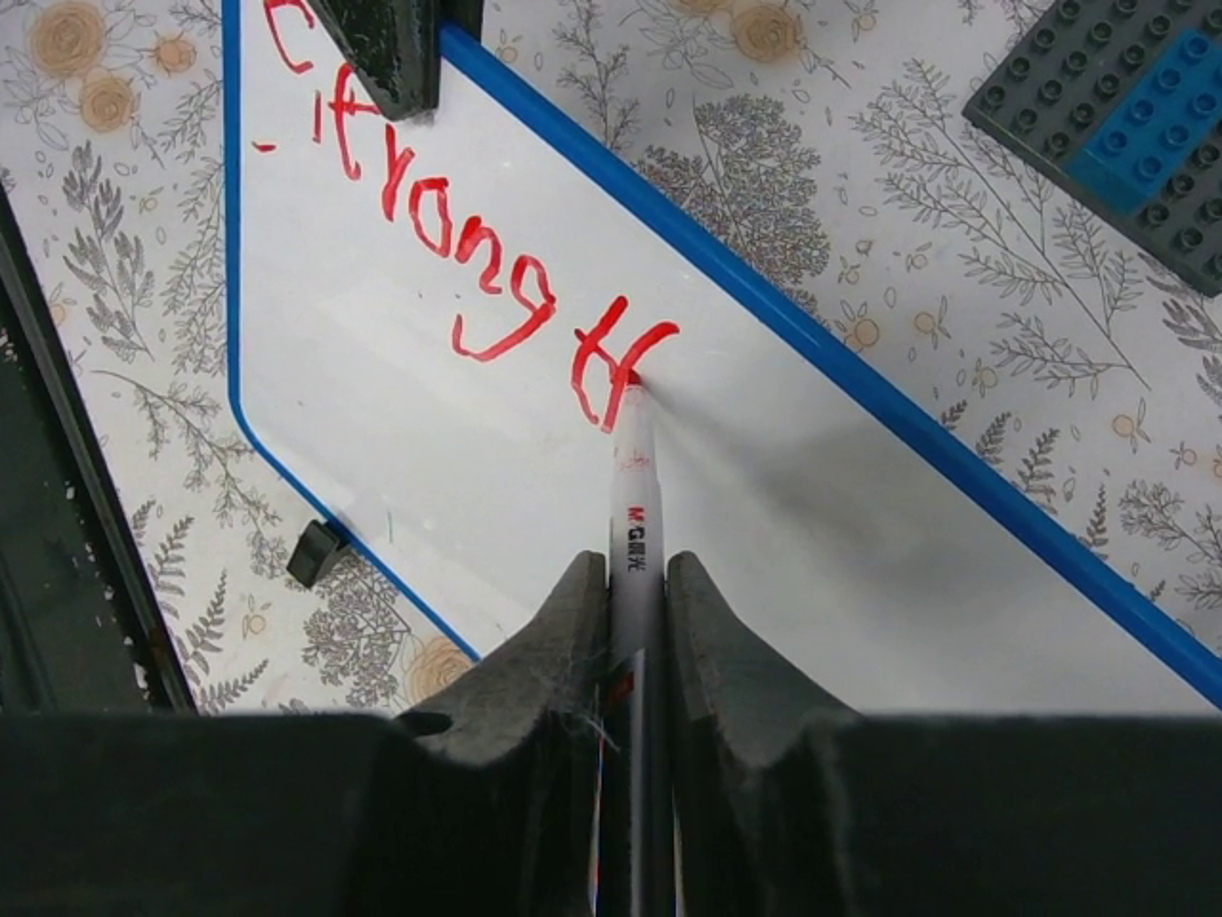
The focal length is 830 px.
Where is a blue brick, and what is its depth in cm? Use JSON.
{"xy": [1198, 77], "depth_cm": 31.3}
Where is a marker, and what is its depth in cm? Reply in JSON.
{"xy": [636, 784], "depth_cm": 10.6}
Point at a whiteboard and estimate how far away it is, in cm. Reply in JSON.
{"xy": [417, 409], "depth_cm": 25.1}
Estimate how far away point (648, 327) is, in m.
0.179
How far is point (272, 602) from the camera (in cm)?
35.2
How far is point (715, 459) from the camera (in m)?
0.188
